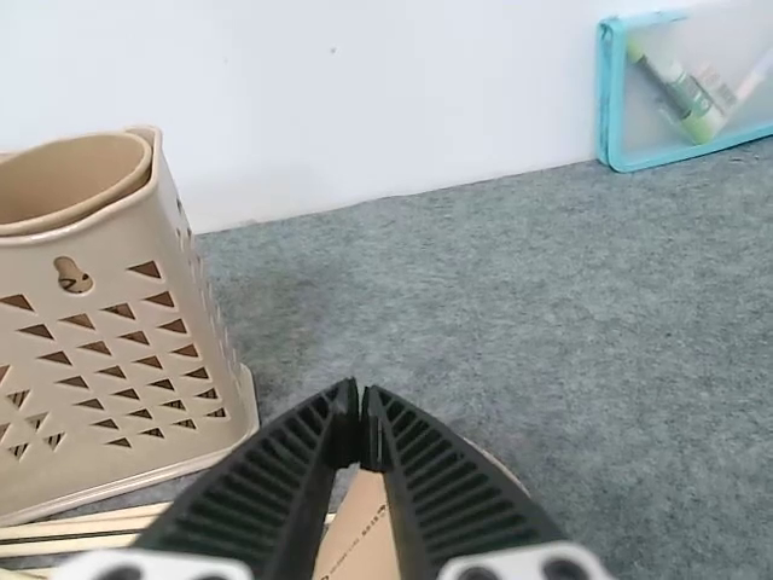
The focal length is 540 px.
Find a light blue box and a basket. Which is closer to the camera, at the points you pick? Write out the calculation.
Light blue box: at (687, 85), depth ≈ 48.5 cm
Basket: at (108, 363), depth ≈ 24.8 cm
Compare the depths: 24.8 < 48.5
Closer: basket
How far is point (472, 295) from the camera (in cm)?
38.1
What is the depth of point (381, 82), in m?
0.448
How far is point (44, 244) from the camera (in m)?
0.202
